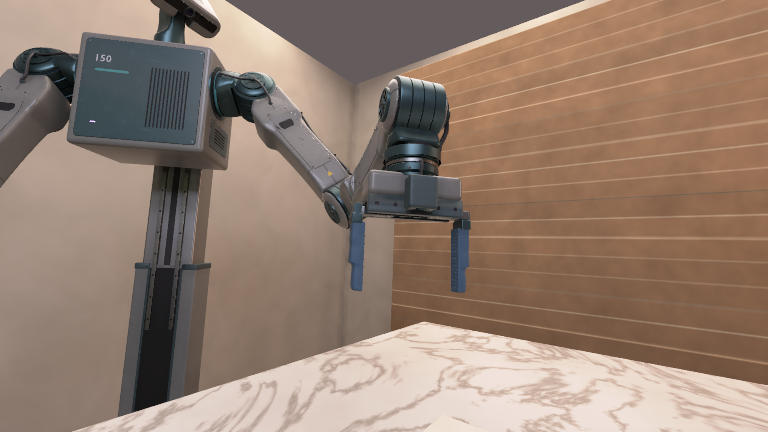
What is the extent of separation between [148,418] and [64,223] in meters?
1.48

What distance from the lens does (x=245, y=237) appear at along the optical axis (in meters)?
2.06

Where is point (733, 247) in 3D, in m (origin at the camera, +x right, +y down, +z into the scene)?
(1.352, 0.122, 1.238)

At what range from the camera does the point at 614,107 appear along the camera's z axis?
1.52 metres

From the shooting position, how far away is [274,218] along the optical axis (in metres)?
2.24

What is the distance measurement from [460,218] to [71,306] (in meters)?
1.83

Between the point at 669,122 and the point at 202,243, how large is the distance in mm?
1909

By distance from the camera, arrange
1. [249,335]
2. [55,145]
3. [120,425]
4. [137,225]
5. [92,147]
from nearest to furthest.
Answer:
[120,425]
[92,147]
[55,145]
[137,225]
[249,335]

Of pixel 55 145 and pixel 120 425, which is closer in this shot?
pixel 120 425

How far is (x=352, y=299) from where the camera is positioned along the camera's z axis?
270.8cm

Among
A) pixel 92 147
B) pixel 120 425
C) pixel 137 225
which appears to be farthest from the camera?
pixel 137 225

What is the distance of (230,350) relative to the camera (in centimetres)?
196.3

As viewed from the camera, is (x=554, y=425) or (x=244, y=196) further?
(x=244, y=196)

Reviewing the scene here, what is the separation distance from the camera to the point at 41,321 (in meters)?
1.33

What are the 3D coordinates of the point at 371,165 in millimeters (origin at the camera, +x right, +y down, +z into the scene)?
(-19, -76, 482)

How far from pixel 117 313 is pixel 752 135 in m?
2.83

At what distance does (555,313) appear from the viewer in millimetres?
1568

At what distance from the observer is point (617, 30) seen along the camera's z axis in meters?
1.54

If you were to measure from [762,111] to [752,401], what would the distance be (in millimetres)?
1295

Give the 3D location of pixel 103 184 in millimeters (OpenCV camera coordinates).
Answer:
(-1318, -148, 1504)

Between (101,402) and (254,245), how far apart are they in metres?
1.02

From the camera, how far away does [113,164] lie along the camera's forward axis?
1.54 meters

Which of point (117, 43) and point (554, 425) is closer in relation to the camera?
point (554, 425)
